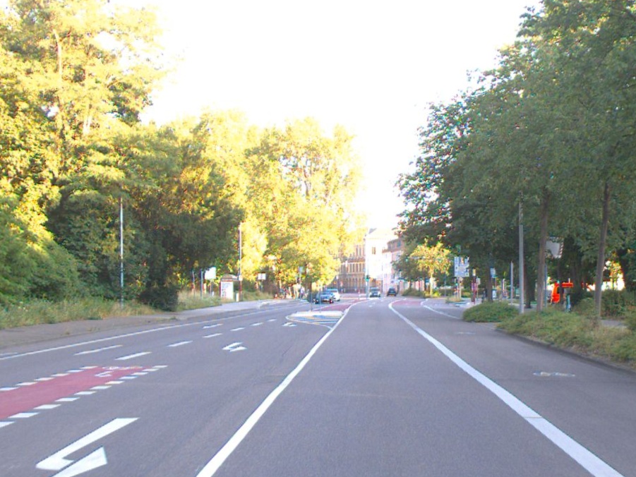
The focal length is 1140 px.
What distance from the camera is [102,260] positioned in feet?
215

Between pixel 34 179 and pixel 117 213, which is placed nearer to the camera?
pixel 34 179

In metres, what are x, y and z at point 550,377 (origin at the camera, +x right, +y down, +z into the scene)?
(4.06, 2.30, 19.56)

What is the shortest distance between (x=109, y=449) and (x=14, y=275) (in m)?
41.1

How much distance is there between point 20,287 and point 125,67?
66.8ft

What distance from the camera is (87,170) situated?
64.8 m

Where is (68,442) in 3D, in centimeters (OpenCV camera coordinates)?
(-247, 194, 1147)

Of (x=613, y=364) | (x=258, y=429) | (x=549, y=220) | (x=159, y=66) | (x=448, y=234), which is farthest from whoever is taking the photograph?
(x=159, y=66)

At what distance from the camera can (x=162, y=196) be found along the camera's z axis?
73.1 metres

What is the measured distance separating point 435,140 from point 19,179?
25.0 meters

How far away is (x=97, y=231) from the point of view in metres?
64.4

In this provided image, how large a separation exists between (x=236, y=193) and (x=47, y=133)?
50.6 ft

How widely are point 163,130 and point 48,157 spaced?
6232 mm

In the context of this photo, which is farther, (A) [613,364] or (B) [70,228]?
(B) [70,228]

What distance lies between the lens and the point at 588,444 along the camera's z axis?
10921 mm

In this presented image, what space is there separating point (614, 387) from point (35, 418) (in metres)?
9.25

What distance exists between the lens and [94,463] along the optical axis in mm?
9837

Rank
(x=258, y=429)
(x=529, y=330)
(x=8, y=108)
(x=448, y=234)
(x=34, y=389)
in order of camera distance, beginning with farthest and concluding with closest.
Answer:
(x=8, y=108) > (x=448, y=234) > (x=529, y=330) > (x=34, y=389) > (x=258, y=429)

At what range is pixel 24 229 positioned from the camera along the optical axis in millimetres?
48070

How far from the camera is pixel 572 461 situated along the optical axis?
9803mm

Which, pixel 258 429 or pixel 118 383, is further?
pixel 118 383

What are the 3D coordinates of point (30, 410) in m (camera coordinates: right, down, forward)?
(-3.63, 2.07, 14.62)

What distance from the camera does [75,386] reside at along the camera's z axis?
60.3 ft
